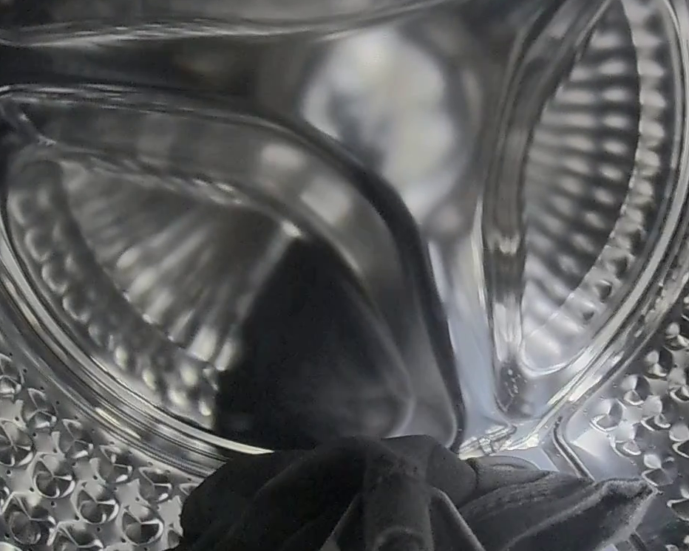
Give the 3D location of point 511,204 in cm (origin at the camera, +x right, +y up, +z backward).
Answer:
(9.0, 3.9, -19.4)

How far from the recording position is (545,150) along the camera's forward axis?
0.639ft

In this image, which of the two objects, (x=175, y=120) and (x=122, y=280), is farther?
(x=122, y=280)

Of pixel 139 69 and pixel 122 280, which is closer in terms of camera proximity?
pixel 139 69

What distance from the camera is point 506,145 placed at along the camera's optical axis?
0.185 meters

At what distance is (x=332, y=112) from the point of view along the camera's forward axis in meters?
0.170

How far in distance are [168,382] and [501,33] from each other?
27.6 centimetres

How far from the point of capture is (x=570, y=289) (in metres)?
0.247

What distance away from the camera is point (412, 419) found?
0.249m

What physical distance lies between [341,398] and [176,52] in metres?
0.216

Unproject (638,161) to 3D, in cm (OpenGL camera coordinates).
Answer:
(21.0, 8.5, -22.4)

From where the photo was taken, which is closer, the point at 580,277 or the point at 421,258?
the point at 421,258

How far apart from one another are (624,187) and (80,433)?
1.304ft

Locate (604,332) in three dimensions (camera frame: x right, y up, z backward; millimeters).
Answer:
(199, -43, -254)

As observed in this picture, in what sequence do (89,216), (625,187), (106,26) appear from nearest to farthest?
(106,26)
(89,216)
(625,187)

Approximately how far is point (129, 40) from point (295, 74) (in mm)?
83

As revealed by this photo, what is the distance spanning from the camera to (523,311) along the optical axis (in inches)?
9.13

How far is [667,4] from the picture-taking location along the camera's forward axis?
17.6 centimetres

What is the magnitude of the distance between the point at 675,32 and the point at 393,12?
222 mm

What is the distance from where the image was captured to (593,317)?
25.4cm

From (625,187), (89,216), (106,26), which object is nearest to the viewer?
(106,26)

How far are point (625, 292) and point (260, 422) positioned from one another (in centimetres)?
28.4

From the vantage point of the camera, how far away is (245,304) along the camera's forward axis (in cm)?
21.9
